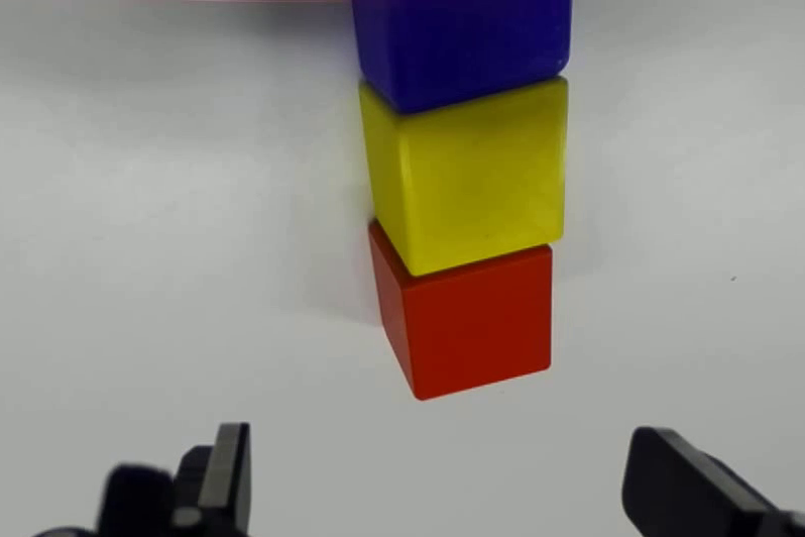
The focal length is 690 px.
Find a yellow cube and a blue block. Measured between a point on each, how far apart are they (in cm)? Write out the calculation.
Yellow cube: at (469, 157), depth ≈ 19.8 cm
Blue block: at (452, 51), depth ≈ 18.1 cm
Difference across the image ≈ 2.4 cm
Depth difference = 19.8 - 18.1 = 1.7 cm
Distance = √(difference across the image² + depth difference²) = √(2.4² + 1.7²) = 2.9 cm
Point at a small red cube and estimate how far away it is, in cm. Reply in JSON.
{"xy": [465, 314], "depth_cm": 22.8}
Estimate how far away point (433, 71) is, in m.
0.183
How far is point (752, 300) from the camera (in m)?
0.306
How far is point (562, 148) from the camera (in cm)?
20.1
